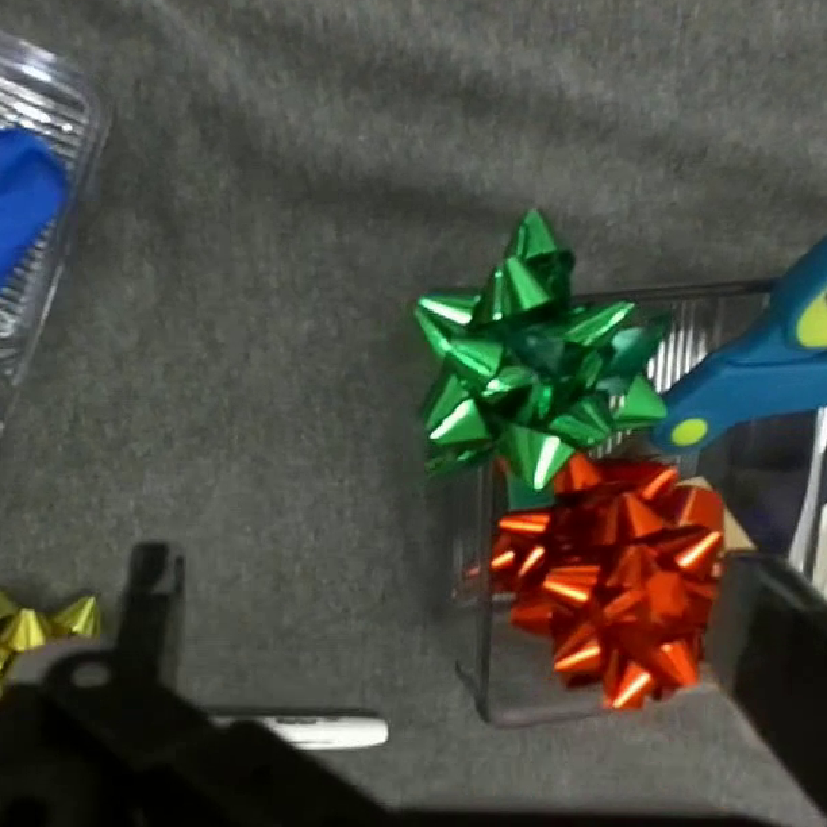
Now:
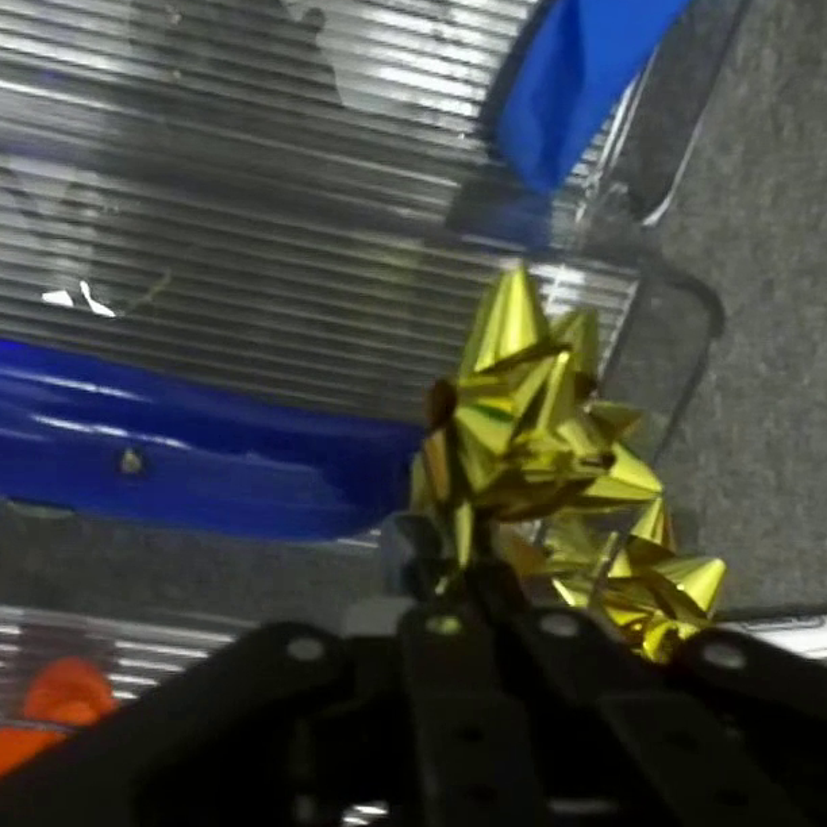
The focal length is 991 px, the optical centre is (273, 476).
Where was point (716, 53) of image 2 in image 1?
[106, 260]
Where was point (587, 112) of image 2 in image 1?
out of view
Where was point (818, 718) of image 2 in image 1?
on the gripper
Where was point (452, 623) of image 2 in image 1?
on the gripper
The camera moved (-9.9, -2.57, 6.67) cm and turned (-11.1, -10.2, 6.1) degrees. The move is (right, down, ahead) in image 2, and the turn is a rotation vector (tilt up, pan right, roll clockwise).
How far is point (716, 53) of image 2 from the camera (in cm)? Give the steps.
Match in image 1: (106, 260)
Lens distortion: small
Without the rotation = (106, 260) rotated by (11.1, 10.2, -6.1) degrees = (246, 64)
Disparity in x = 246 - 716 = -470 px
Pixels from centre = 246 - 273 = -27 px
Depth = (focal length * move right - pixels from centre * move ahead) / disparity = (991 * (-9.9) - (-27) * 6.67) / (-470) = (-9810.9 - (-180.09)) / (-470) = -9630.81 / (-470) = 20.5 cm
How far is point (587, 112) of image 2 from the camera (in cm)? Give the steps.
Match in image 1: out of view, so can't triangulate
Depth by eye ~ 19.1 cm
